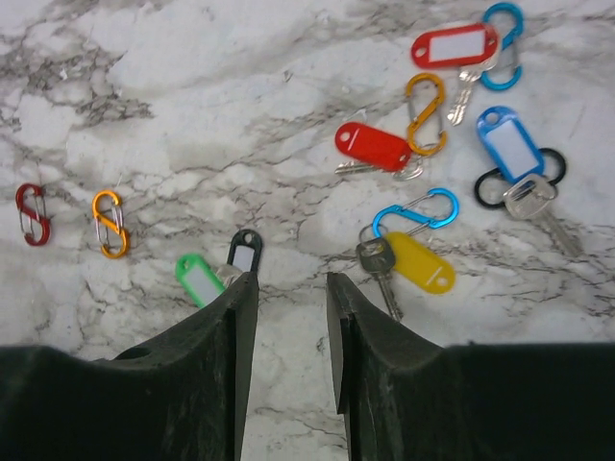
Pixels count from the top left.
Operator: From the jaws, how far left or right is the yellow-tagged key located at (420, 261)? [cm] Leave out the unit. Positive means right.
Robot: 7.2
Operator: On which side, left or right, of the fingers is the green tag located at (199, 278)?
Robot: left
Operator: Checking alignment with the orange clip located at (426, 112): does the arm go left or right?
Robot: right
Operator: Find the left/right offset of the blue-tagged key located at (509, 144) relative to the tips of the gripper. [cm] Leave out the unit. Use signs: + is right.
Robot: 11.9
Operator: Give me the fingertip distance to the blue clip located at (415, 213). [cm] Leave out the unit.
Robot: 10.8
